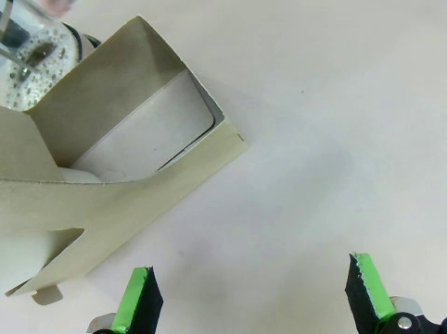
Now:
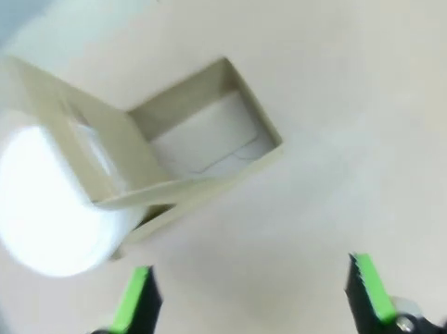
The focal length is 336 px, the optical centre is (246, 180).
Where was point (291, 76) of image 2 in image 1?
[255, 40]
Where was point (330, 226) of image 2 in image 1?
[331, 234]
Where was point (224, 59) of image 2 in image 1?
[141, 21]
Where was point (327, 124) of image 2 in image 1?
[311, 95]
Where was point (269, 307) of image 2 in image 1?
out of view
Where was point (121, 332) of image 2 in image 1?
on the gripper
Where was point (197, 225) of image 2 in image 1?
[153, 250]
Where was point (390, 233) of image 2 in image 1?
[416, 234]
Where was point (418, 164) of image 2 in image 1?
[442, 135]
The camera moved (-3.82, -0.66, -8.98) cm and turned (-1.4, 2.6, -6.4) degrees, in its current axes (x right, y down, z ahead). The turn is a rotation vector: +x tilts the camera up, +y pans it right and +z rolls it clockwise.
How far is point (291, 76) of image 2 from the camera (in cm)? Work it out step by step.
Same point in image 1: (255, 40)
Lens distortion: too large to triangulate
Estimated depth ≈ 33.6 cm
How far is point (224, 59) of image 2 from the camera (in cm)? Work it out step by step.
Same point in image 1: (141, 21)
Lens distortion: too large to triangulate
Estimated depth ≈ 25.0 cm
